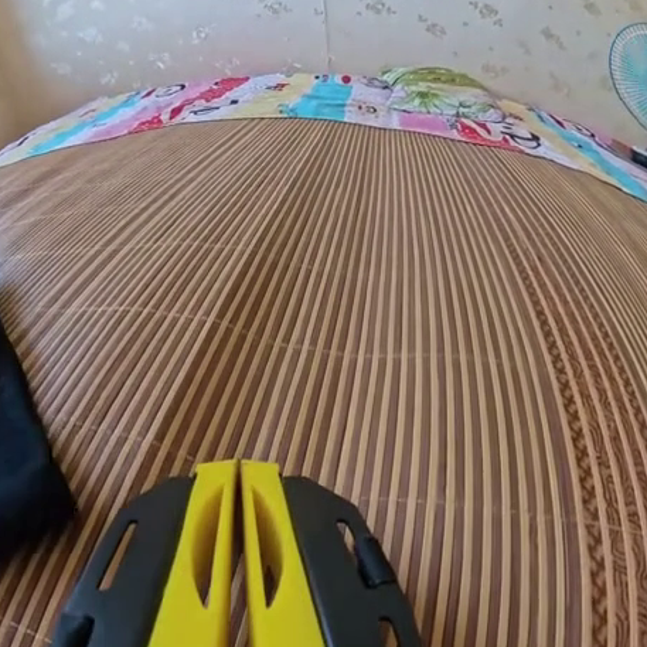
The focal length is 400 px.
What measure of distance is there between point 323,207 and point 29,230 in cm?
35.9

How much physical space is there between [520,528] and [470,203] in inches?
15.10

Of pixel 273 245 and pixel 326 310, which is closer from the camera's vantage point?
pixel 326 310

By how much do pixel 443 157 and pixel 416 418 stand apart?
0.532m

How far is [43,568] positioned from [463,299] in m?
0.300

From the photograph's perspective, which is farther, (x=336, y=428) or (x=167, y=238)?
(x=167, y=238)

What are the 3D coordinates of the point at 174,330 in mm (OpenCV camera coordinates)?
(-93, 1, 245)

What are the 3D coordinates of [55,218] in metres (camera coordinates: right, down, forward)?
(-0.320, -0.159, 0.440)

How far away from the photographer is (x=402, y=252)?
13.17 inches

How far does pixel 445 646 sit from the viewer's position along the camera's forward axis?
0.109m

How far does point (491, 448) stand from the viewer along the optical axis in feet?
0.601

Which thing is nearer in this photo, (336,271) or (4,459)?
(4,459)

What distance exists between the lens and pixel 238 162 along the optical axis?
1.793 feet

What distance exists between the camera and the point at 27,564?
0.118 meters

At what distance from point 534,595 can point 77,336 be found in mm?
302

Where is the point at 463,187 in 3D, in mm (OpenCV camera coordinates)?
(175, -177, 498)

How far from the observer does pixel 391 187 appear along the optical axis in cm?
46.7

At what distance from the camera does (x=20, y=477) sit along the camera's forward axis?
136 mm

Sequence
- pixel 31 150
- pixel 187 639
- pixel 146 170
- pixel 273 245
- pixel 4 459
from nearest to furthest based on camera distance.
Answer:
pixel 187 639 → pixel 4 459 → pixel 273 245 → pixel 146 170 → pixel 31 150

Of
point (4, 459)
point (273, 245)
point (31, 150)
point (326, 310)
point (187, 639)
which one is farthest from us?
point (31, 150)

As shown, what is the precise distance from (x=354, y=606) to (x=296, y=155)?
0.587 metres

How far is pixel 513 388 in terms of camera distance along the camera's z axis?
0.716 ft

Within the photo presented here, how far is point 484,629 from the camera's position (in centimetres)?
11.4
